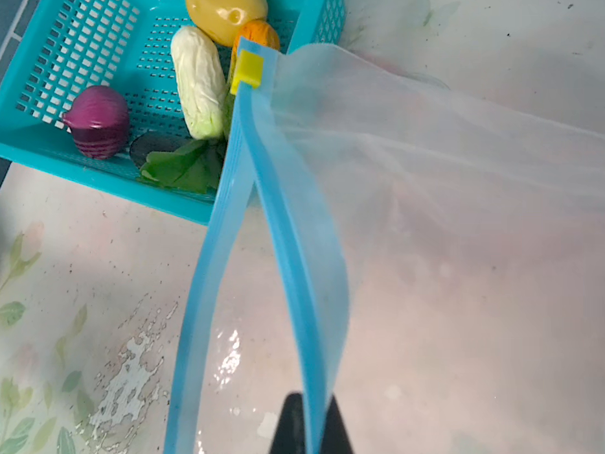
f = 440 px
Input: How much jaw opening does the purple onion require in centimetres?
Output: Around 6.3cm across.
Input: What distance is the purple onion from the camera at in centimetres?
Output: About 45.9cm.
